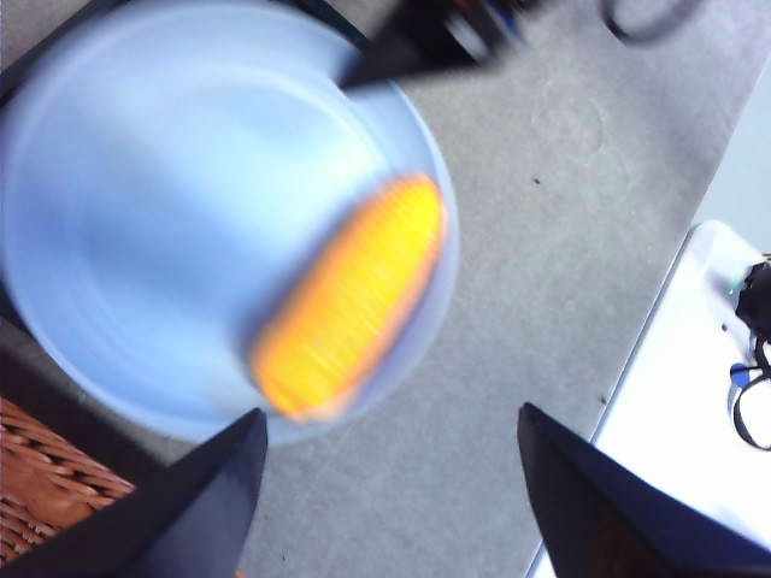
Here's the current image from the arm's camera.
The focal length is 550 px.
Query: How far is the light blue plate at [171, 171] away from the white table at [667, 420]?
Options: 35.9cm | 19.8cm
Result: 35.9cm
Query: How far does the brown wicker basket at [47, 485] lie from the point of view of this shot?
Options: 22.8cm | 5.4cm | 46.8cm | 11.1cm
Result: 22.8cm
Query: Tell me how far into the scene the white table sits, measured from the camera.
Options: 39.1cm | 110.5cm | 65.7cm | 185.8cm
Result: 39.1cm
